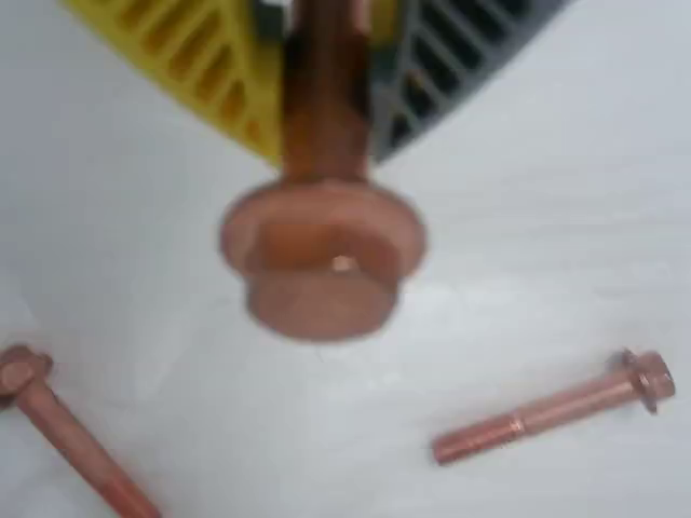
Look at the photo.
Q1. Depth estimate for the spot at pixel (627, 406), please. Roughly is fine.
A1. 21 centimeters

